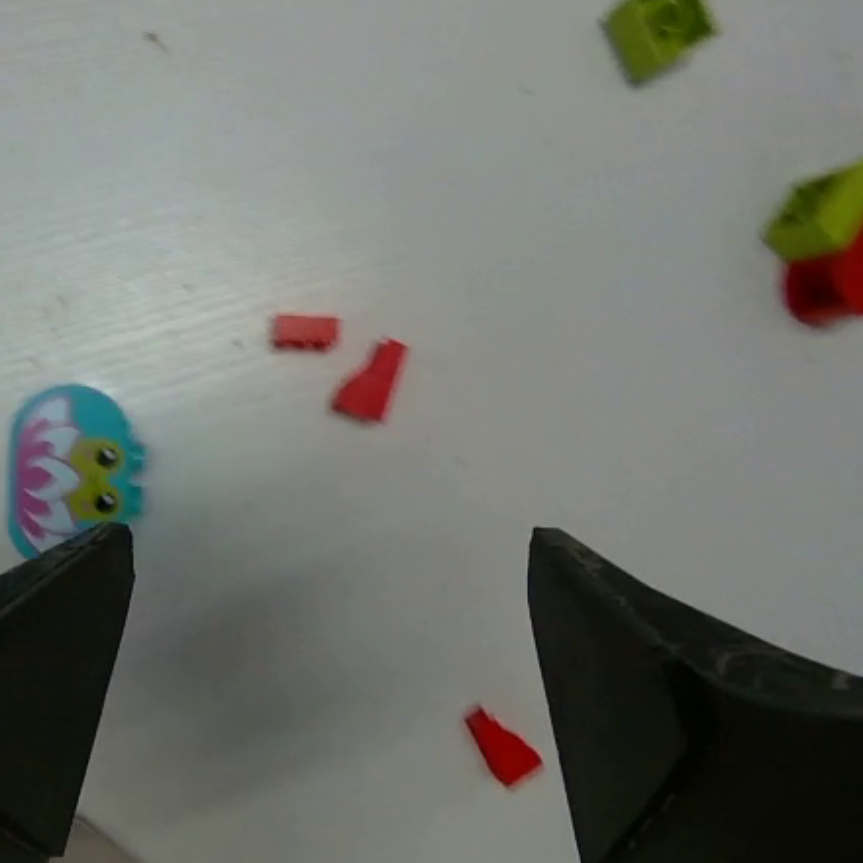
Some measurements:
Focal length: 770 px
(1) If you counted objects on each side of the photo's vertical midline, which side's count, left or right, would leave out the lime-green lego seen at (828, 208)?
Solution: Left.
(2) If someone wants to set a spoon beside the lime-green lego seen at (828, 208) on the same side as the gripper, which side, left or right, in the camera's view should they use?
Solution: Left.
